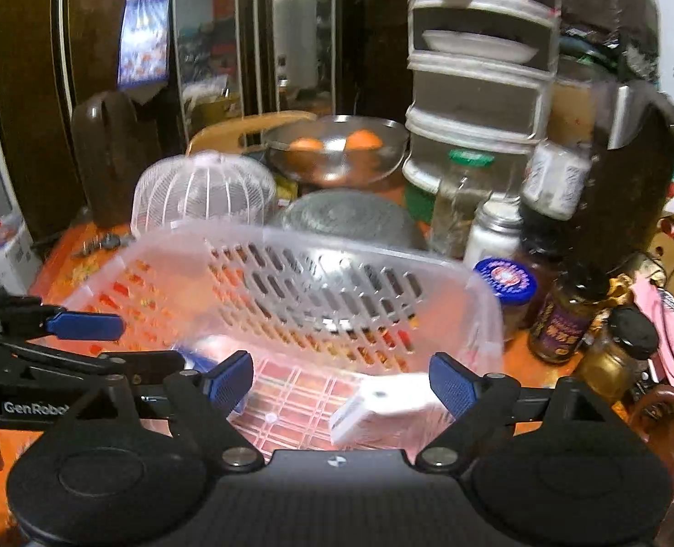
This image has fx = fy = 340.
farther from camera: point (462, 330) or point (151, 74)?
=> Point (151, 74) is the farther one.
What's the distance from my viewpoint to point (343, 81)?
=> About 1.06 m from the camera.
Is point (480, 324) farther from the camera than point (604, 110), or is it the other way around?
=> Looks like point (604, 110).
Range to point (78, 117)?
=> Maybe 0.45 m.
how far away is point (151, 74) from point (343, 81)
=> I'd say 0.65 m.
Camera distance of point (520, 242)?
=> The depth is 0.33 m.
